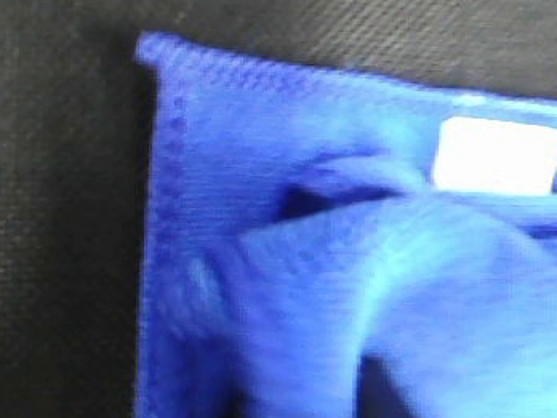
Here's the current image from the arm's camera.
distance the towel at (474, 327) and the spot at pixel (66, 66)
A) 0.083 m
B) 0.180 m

A

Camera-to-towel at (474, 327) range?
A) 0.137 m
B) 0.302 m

A

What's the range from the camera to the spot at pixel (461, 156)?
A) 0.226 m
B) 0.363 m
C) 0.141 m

C

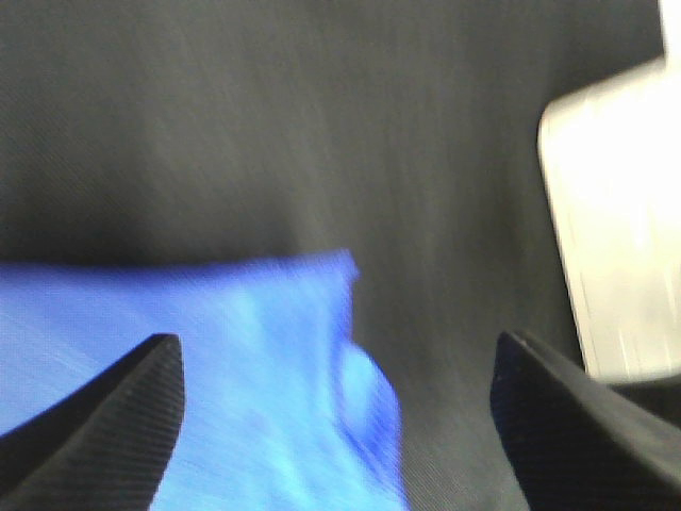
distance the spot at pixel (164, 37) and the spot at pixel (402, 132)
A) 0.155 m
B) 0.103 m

A

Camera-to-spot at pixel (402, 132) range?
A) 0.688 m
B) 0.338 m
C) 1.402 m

B

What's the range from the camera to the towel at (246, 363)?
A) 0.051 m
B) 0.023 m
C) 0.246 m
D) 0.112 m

C

